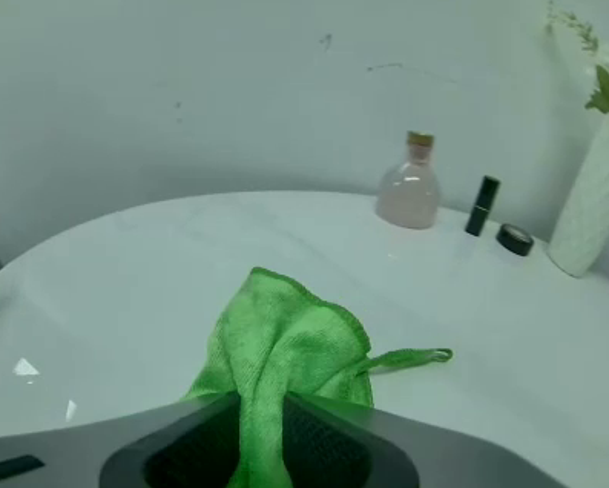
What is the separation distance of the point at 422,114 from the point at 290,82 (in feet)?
0.60

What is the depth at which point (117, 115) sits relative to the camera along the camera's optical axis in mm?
349

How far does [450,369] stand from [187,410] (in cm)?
15.1

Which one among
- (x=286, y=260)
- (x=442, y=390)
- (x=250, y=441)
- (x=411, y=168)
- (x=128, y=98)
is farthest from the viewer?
(x=128, y=98)

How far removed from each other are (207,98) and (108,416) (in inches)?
16.30

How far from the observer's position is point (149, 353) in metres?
0.12

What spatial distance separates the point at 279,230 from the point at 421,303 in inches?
6.18

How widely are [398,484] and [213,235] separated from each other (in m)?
0.25

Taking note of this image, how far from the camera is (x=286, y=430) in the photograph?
8.6 cm

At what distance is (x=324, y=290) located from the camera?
7.07 inches

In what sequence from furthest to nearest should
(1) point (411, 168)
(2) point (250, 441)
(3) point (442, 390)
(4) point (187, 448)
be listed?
1. (1) point (411, 168)
2. (3) point (442, 390)
3. (2) point (250, 441)
4. (4) point (187, 448)

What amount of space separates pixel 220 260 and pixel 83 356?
141 mm

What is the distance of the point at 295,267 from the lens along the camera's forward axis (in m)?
0.20

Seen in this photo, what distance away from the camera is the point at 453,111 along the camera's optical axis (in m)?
0.28

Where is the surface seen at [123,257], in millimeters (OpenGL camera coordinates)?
(-197, -8, -208)

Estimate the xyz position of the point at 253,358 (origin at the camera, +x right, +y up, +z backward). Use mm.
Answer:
(-24, -57, -104)

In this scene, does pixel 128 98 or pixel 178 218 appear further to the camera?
pixel 128 98

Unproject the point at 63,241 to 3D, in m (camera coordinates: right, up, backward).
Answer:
(-0.357, 0.020, -0.240)

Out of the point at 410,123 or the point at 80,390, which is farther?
the point at 410,123

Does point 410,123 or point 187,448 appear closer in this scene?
point 187,448

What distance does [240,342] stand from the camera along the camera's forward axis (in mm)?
110

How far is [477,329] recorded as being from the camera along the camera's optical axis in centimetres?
15.3

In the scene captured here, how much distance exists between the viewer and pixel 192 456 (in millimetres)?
51
